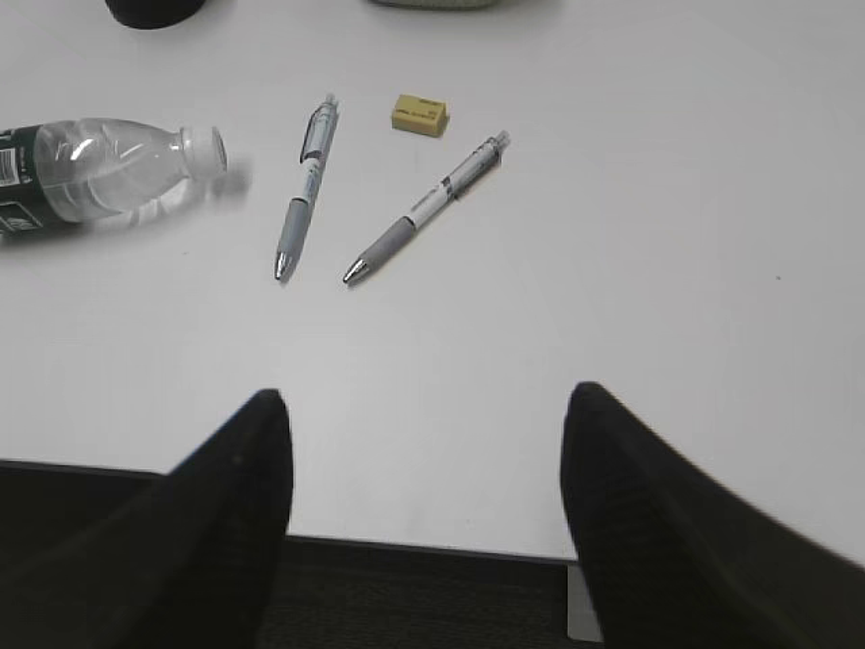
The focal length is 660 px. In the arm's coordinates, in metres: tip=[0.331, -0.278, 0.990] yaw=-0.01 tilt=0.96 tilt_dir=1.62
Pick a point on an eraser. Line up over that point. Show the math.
Eraser: at (419, 115)
Spot straight below the gripper: (461, 587)
Error right in the picture ≈ -0.015 m
Error up in the picture ≈ 0.281 m
Picture right, in the arm's axes = (cos(yaw), sin(yaw)) = (cos(-0.01), sin(-0.01)) = (1.000, -0.010)
Picture up, in the arm's axes = (-sin(yaw), cos(yaw)) = (0.010, 1.000)
Move = error right · picture right + error up · picture up = -0.015 · (1.000, -0.010) + 0.281 · (0.010, 1.000) = (-0.012, 0.281) m
Goal = tip + move = (0.331, -0.278) + (-0.012, 0.281) = (0.319, 0.003) m
Length of the move = √((-0.012)² + 0.281²) = 0.281 m
Lined up to begin with (within 0.02 m)? 0.281 ≥ 0.02, so no
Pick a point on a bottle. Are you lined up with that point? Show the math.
Bottle: at (85, 169)
Spot straight below the gripper: (461, 587)
Error right in the picture ≈ -0.201 m
Error up in the picture ≈ 0.216 m
Picture right, in the arm's axes = (cos(yaw), sin(yaw)) = (cos(-0.01), sin(-0.01)) = (1.000, -0.010)
Picture up, in the arm's axes = (-sin(yaw), cos(yaw)) = (0.010, 1.000)
Move = error right · picture right + error up · picture up = -0.201 · (1.000, -0.010) + 0.216 · (0.010, 1.000) = (-0.199, 0.218) m
Goal = tip + move = (0.331, -0.278) + (-0.199, 0.218) = (0.132, -0.060) m
Length of the move = √((-0.199)² + 0.218²) = 0.295 m
Lined up (within 0.02 m)? 0.295 ≥ 0.02, so no
